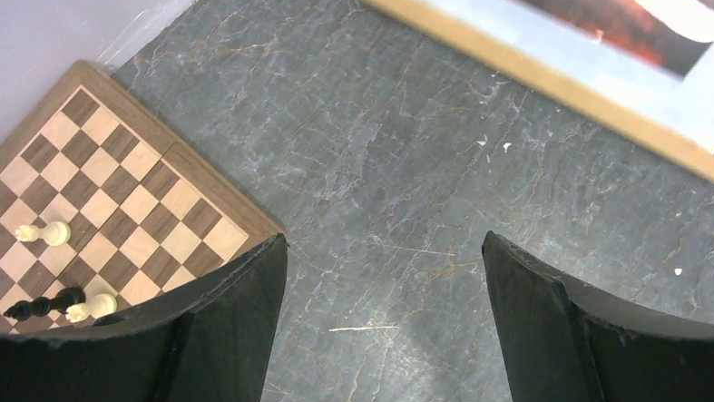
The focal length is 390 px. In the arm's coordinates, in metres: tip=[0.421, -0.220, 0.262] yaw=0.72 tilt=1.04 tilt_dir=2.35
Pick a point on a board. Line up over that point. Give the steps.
Board: pixel (102, 173)
Where the gripper would land: (411, 251)
Gap right in the picture ≈ -0.308 m
Gap up in the picture ≈ 0.077 m
Picture right, in the arm's axes = (cos(yaw), sin(yaw)) = (cos(0.72), sin(0.72)) = (0.752, 0.659)
Picture up, in the arm's axes = (-sin(yaw), cos(yaw)) = (-0.659, 0.752)
Move = gap right × picture right + gap up × picture up = -0.308 × (0.752, 0.659) + 0.077 × (-0.659, 0.752) = (-0.282, -0.145) m
Target = tip + move = (0.421, -0.220) + (-0.282, -0.145) = (0.139, -0.365) m
Distance to move = √((-0.282)² + (-0.145)²) = 0.317 m
Lined up already (within 0.02 m)? 0.317 ≥ 0.02, so no
